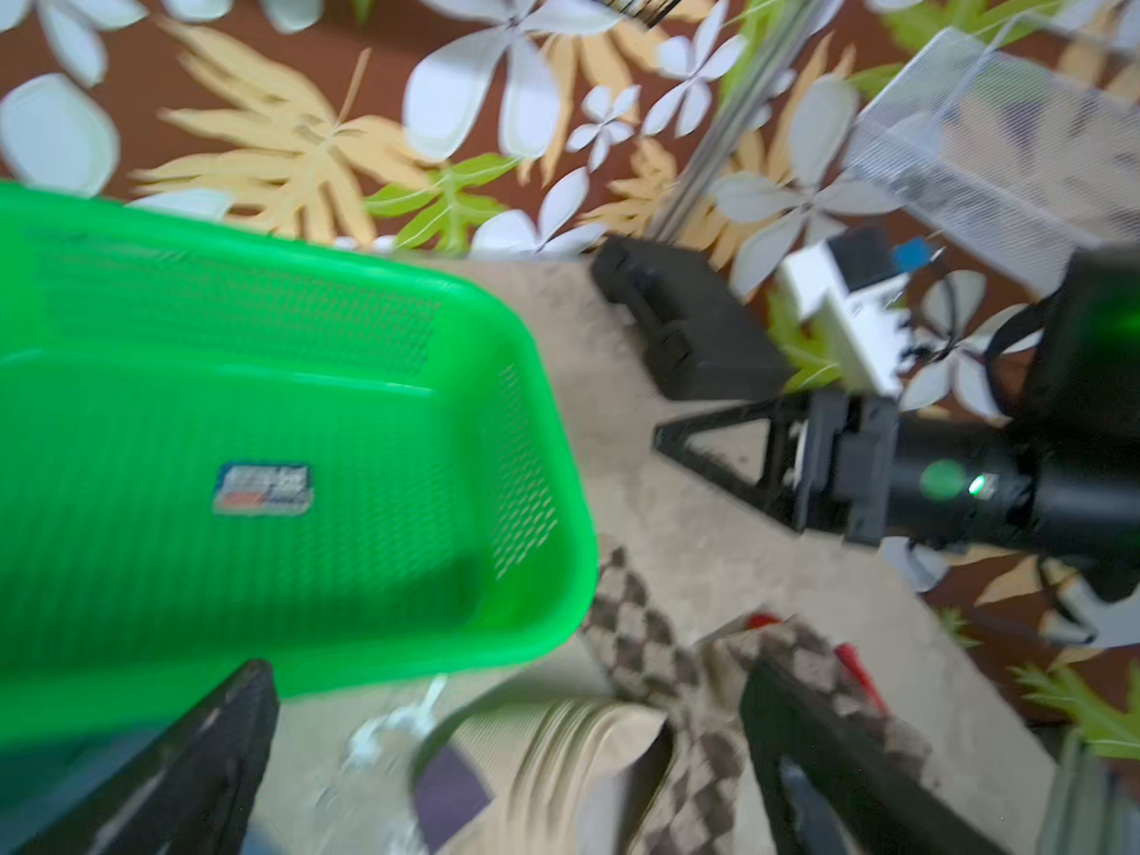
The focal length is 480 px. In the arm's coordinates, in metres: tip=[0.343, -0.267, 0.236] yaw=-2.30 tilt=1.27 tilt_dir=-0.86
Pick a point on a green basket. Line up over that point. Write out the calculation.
Green basket: at (81, 351)
Going straight down, the gripper lands at: (346, 832)
Error right in the image ≈ -0.230 m
Error up in the image ≈ 0.224 m
Image right, in the arm's axes = (cos(yaw), sin(yaw)) = (cos(-2.30), sin(-2.30)) = (-0.666, -0.746)
Image up, in the arm's axes = (-sin(yaw), cos(yaw)) = (0.746, -0.666)
Move = error right × image right + error up × image up = -0.230 × (-0.666, -0.746) + 0.224 × (0.746, -0.666) = (0.320, 0.022) m
Target = tip + move = (0.343, -0.267) + (0.320, 0.022) = (0.663, -0.245) m
Length of the move = √(0.320² + 0.022²) = 0.321 m
Lined up to begin with (within 0.02 m)? 0.321 ≥ 0.02, so no
